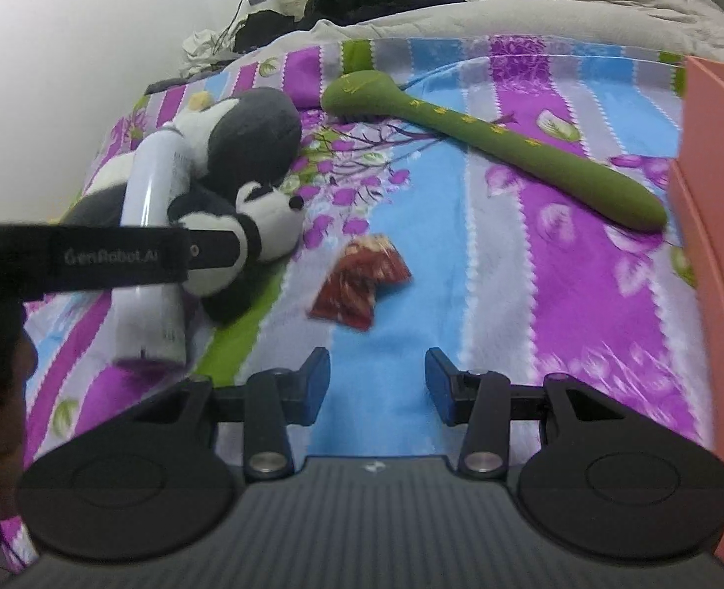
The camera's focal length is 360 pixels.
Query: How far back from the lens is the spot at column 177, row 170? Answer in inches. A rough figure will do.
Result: about 11 inches
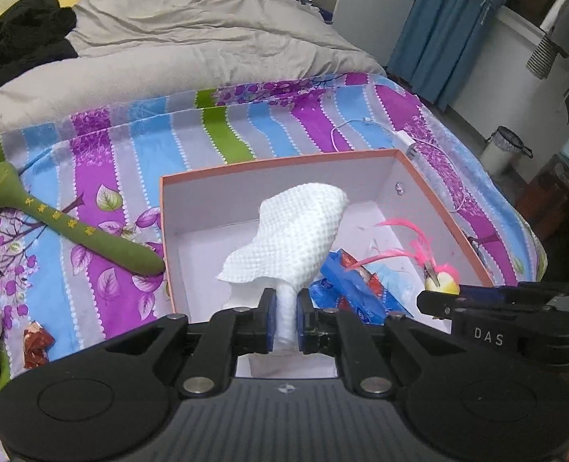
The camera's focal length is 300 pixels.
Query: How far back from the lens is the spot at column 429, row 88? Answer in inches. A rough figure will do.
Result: about 76 inches
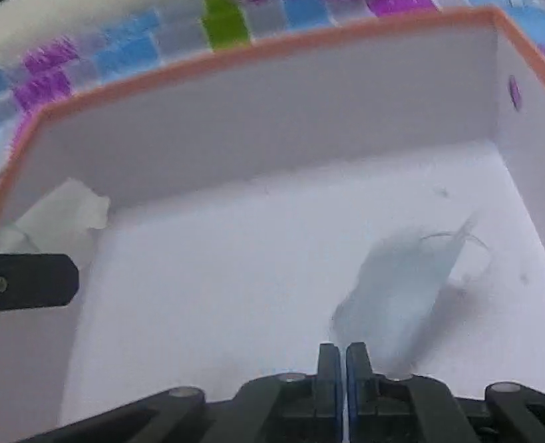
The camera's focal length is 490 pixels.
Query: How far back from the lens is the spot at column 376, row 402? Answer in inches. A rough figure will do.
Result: about 4 inches
